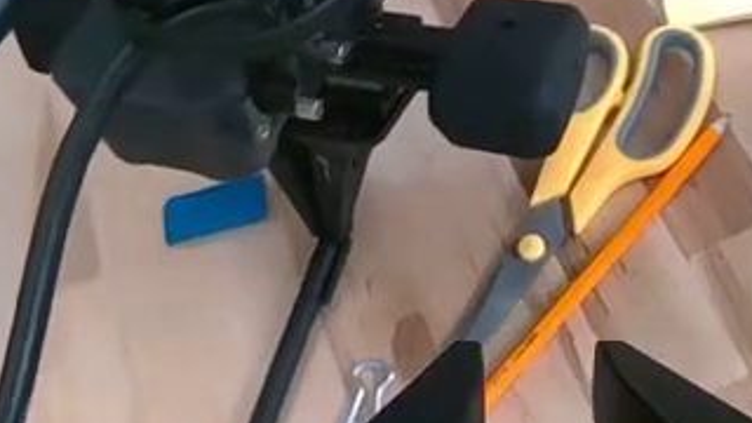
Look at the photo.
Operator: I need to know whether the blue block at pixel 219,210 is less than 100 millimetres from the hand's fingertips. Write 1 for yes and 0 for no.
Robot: 0
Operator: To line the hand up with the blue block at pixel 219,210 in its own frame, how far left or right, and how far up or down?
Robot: left by 121 millimetres; down by 48 millimetres
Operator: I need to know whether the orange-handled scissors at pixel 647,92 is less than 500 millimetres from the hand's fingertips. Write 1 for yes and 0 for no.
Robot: 1
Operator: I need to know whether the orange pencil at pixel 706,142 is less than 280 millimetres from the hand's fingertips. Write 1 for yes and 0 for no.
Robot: 1
